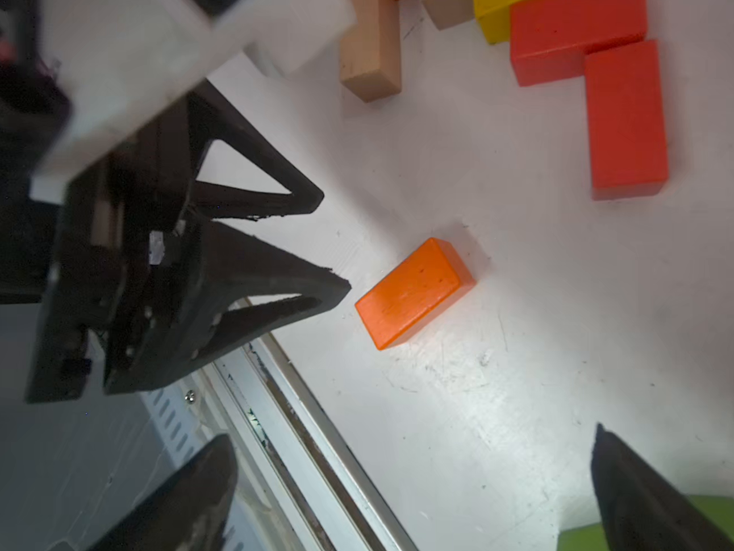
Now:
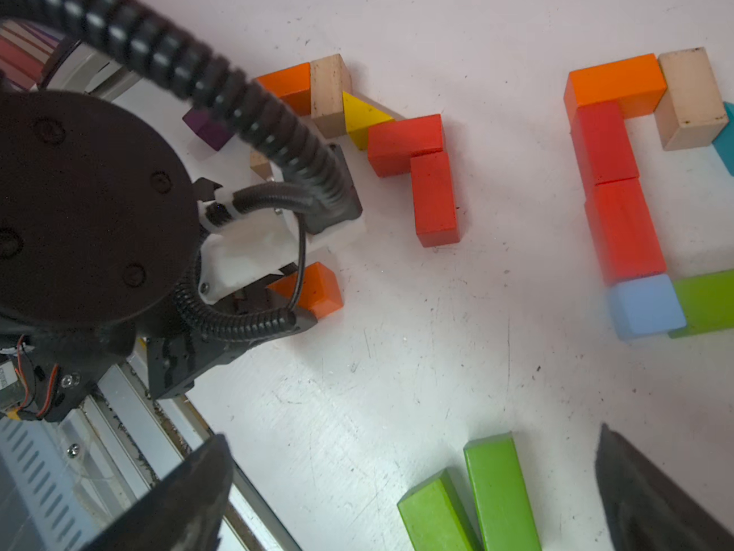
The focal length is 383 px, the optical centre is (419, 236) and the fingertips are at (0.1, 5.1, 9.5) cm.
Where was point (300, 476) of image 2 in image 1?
[418, 477]
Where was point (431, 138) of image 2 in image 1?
[622, 18]
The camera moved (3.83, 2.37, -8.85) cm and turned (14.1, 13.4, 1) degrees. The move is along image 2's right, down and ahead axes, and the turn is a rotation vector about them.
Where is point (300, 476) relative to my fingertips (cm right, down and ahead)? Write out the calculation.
In image 1: (418, 477)
Lens distortion: small
With the camera's turn undone = (418, 477) rotated by (-14.1, -13.4, -1) degrees = (322, 649)
Disparity in y = 649 − 476 = 173 px
Pixels from centre = 649 − 236 = 413 px
Depth = (focal length × move down − pixels from centre × move ahead) ÷ disparity = (383 × 2.37 − 413 × (-8.85)) ÷ 173 = (907.71 − (-3655.05)) ÷ 173 = 4562.76 ÷ 173 = 26.4 cm
Right of the camera ≈ -8.2 cm
Down from the camera ≈ 15.4 cm
Offset = (right, down, depth) − fingertips = (-8.2, 15.4, 26.4) − (0.1, 5.1, 9.5) = (-8.3, 10.3, 16.9) cm
Is that point where the fingertips would close? no
